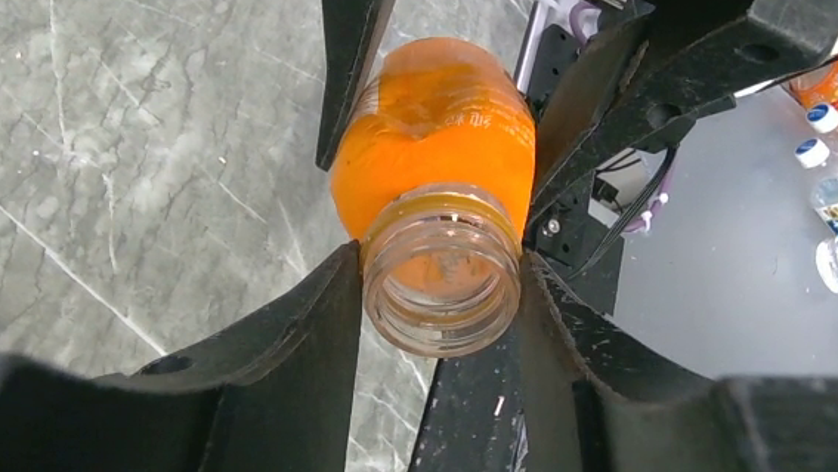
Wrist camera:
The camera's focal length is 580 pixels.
Compared with the white cap located at (x=813, y=153), does the bottle located at (x=435, y=160) need the focus ring turned more toward infinity? no
If the centre marker had to be moved to sit on the white cap located at (x=813, y=153), should the marker go right or left? right
If the white cap located at (x=813, y=153) and the bottle located at (x=435, y=160) were both pushed leftward across the camera's view, which of the white cap located at (x=813, y=153) or the bottle located at (x=435, y=160) would be in the lead? the bottle
